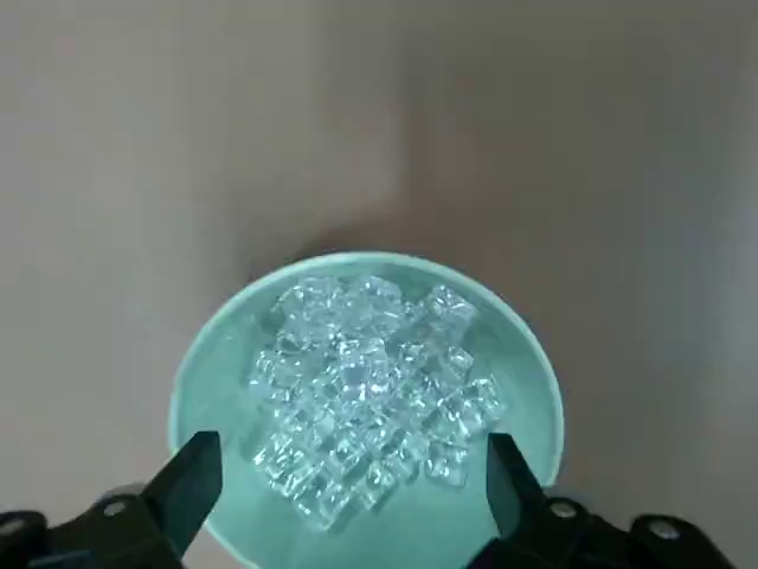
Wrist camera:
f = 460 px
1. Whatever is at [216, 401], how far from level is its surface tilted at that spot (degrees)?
66
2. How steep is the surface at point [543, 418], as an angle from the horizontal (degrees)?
73
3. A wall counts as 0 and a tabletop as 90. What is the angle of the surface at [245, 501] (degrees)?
22
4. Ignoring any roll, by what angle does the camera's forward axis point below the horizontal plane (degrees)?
77
